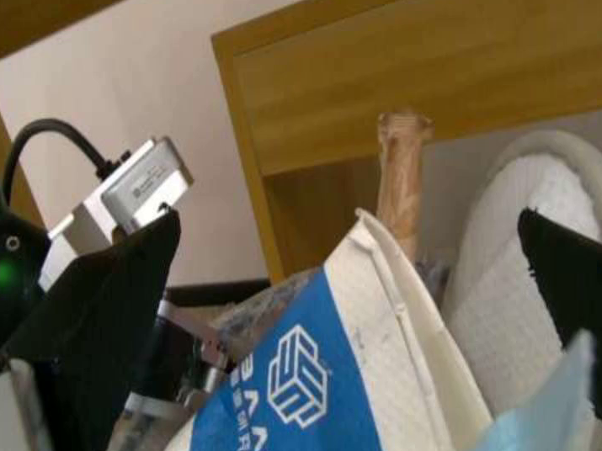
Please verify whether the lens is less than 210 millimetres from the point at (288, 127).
nope

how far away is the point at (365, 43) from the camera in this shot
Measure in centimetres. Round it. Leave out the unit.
28

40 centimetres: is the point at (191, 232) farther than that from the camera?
yep

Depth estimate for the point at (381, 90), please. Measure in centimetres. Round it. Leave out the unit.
29

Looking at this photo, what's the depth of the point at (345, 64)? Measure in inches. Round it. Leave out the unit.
12

